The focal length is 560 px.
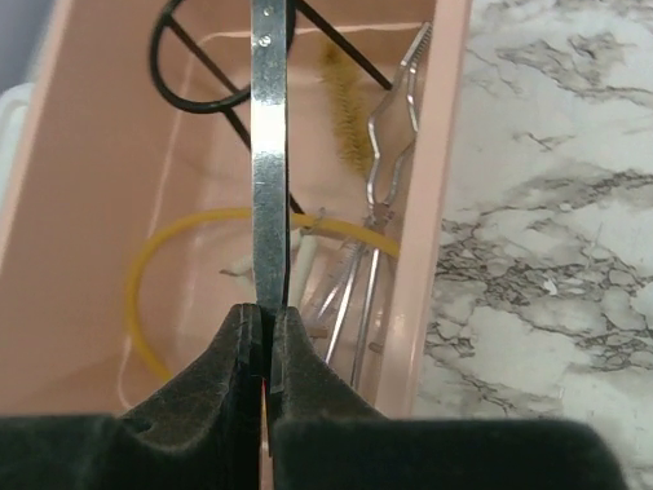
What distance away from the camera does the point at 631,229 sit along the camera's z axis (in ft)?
1.037

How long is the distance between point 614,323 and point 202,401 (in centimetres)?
28.4

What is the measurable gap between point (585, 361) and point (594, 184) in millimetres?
99

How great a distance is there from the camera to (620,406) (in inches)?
11.77

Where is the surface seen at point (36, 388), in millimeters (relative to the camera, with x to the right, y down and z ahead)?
(-153, 76, 285)

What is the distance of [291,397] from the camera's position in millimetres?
84

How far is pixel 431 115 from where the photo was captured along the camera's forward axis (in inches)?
8.32

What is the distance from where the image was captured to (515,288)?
327mm

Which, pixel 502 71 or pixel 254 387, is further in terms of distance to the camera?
pixel 502 71

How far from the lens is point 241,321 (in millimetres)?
127

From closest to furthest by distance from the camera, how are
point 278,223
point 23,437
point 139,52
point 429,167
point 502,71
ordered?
1. point 23,437
2. point 278,223
3. point 429,167
4. point 139,52
5. point 502,71

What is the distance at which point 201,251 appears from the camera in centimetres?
39.2

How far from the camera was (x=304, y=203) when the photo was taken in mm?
374

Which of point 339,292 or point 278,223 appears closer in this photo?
point 278,223

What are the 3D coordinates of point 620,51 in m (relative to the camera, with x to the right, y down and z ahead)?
(0.172, -0.114, 0.339)

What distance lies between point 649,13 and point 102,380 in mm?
390

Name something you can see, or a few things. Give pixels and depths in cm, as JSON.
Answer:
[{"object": "metal strip", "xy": [269, 153], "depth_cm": 14.6}, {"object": "tub", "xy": [69, 206], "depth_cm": 29.7}]

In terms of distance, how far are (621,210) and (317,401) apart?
0.291 m
